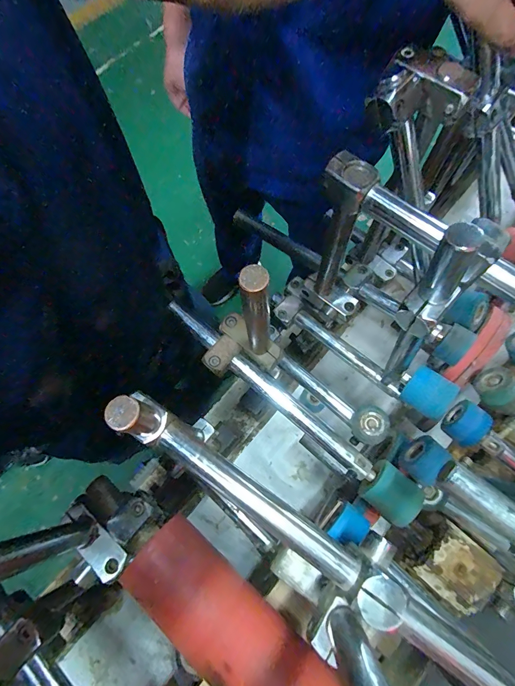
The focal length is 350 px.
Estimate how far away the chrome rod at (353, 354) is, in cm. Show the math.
Endpoints: (295, 315), (400, 394)
Physical span ≈ 19.2 cm
Span in pixels = sqrt((400 - 295)^2 + (394 - 315)^2) = 131 px
Depth = focal length * physical span / span in pixels = 350 * 19.2 / 131 = 51.3 cm
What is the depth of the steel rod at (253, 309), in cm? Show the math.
Endpoints: (253, 265), (255, 354)
Physical span ≈ 8.7 cm
Span in pixels = sqrt((255 - 253)^2 + (354 - 265)^2) = 89 px
Depth = focal length * physical span / span in pixels = 350 * 8.7 / 89 = 34.2 cm
